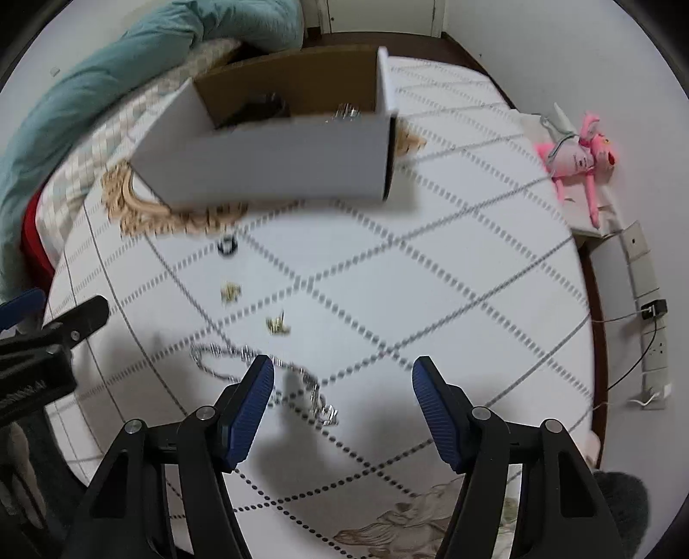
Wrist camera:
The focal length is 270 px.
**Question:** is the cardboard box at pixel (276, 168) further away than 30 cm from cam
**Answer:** Nope

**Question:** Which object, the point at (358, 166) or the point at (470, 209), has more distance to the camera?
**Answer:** The point at (470, 209)

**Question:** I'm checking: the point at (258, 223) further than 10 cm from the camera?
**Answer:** Yep

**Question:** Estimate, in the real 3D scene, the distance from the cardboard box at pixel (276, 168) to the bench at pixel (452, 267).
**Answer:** 12.4 cm

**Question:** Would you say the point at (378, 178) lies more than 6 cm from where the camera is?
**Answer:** Yep

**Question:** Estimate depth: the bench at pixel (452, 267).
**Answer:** 15.3 cm

